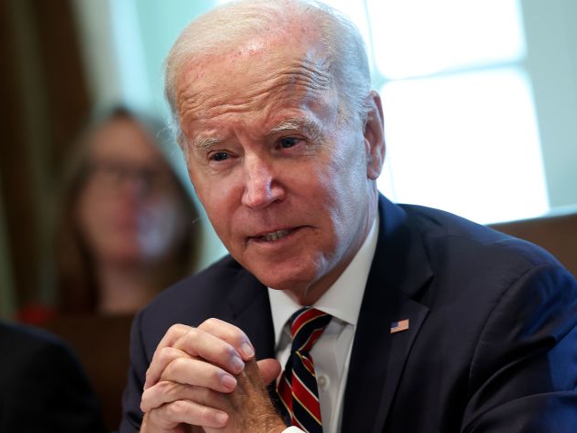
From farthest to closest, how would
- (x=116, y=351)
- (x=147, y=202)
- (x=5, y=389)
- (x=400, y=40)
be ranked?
(x=400, y=40)
(x=147, y=202)
(x=116, y=351)
(x=5, y=389)

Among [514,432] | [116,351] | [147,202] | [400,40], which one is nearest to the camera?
[514,432]

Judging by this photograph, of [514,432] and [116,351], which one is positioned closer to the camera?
[514,432]

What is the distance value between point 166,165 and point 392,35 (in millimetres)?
1865

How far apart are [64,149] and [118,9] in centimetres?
71

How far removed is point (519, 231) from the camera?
4645 millimetres

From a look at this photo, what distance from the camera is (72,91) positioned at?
9342mm

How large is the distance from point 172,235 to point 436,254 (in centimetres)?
365

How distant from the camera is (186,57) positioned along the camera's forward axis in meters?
3.65

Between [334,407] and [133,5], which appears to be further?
[133,5]

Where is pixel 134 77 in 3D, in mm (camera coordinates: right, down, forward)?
(-735, -663, 9536)

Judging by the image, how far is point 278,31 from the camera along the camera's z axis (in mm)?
3549

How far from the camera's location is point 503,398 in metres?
3.42

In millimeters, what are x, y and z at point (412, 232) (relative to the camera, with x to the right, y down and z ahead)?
(255, 33, 4096)

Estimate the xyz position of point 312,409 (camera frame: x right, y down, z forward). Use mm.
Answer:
(44, 359, 3703)

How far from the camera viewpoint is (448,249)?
155 inches

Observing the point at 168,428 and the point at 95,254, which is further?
the point at 95,254

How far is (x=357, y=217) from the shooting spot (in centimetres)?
372

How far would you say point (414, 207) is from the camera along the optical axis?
4.33 meters

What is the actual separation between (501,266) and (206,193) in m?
0.56

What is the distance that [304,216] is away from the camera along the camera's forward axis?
139 inches

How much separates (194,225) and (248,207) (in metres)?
3.98

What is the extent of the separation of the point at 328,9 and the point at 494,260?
0.56 metres
